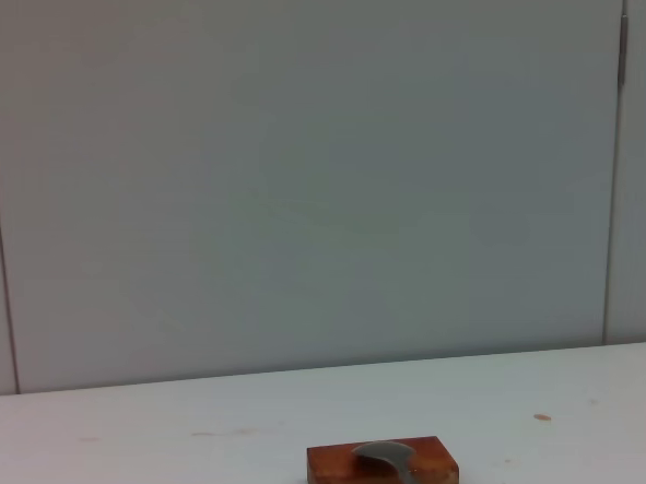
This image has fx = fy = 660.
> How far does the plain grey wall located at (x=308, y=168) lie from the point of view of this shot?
0.419 m
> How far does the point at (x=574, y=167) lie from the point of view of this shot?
0.452 m
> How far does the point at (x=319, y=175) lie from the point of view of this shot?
0.421 m
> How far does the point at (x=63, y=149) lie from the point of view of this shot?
0.392 m
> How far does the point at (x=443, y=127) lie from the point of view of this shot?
0.429 m
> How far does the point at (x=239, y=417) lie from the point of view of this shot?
0.373 m
